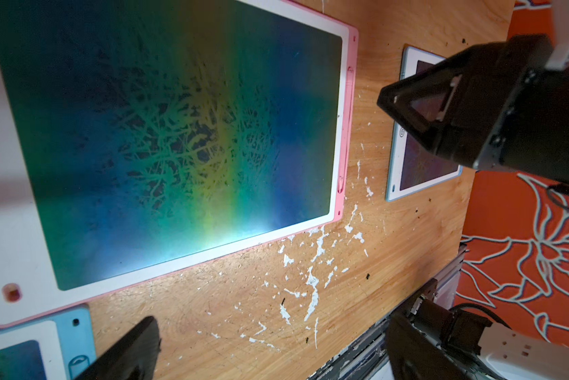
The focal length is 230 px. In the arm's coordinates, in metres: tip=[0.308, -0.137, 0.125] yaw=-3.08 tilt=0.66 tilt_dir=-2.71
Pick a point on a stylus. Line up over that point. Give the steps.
Stylus: pixel (346, 123)
Going straight down, the gripper lands at: (193, 241)
Offset right in the image ≈ 0.171 m
Offset up in the image ≈ 0.085 m
Image right, in the arm's axes = (cos(yaw), sin(yaw)) = (cos(-3.08), sin(-3.08)) = (-0.998, -0.062)
Image up, in the arm's axes = (-sin(yaw), cos(yaw)) = (0.062, -0.998)
Move = offset right × image right + offset up × image up = 0.171 × (-0.998, -0.062) + 0.085 × (0.062, -0.998) = (-0.165, -0.095) m
Target = tip + move = (0.308, -0.137) + (-0.165, -0.095) = (0.143, -0.232) m
Distance to move = √((-0.165)² + (-0.095)²) = 0.190 m
Lined up to begin with (within 0.02 m)? 0.190 ≥ 0.02, so no
